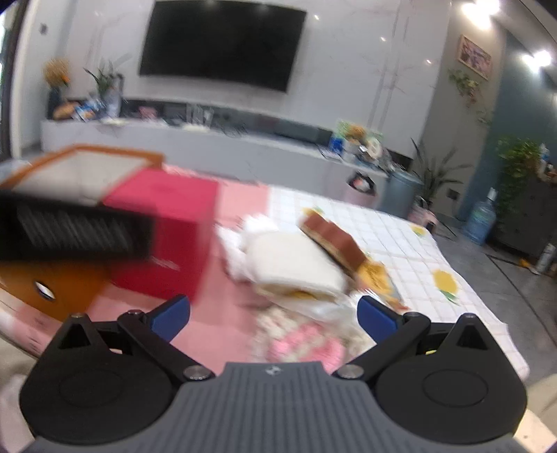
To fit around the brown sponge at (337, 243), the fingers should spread 4 centimeters.
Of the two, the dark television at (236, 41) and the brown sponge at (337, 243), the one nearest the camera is the brown sponge.
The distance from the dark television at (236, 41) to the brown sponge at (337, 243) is 184 centimeters.
